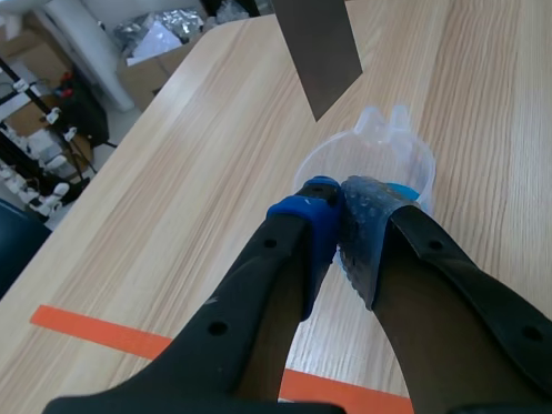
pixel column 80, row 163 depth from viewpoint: 201 centimeters
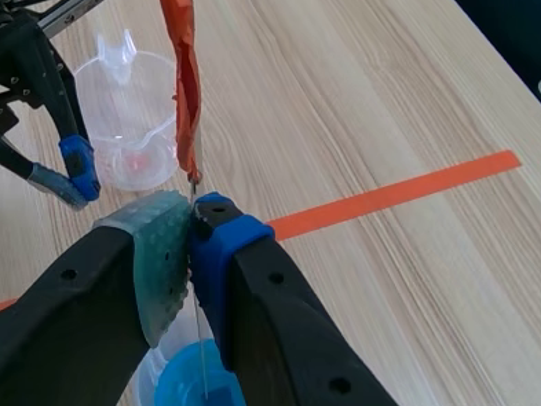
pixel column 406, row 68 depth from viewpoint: 56 centimeters
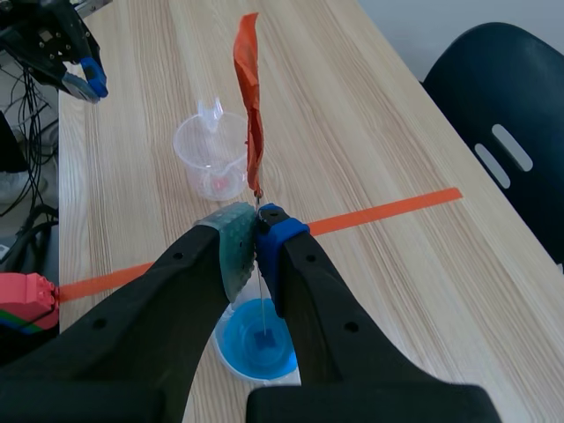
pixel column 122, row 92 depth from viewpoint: 57 centimeters
